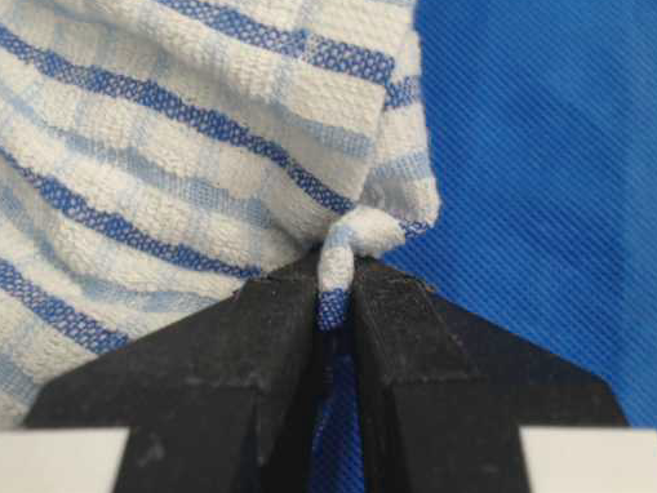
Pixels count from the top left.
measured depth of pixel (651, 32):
15.5 centimeters
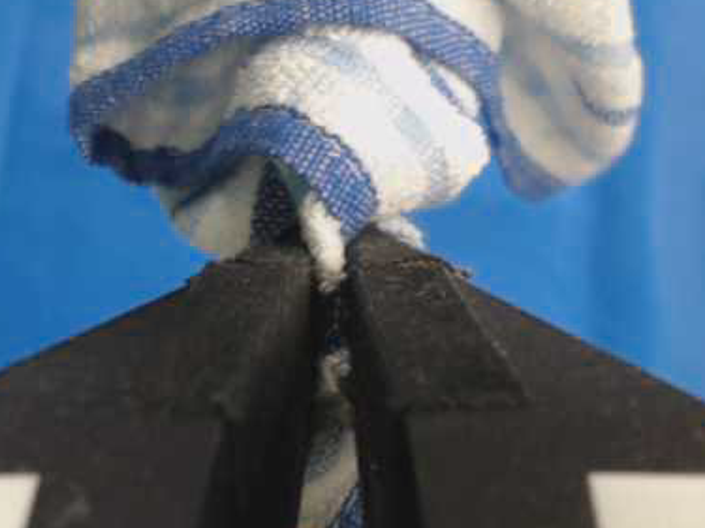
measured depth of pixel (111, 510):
8.0 centimeters
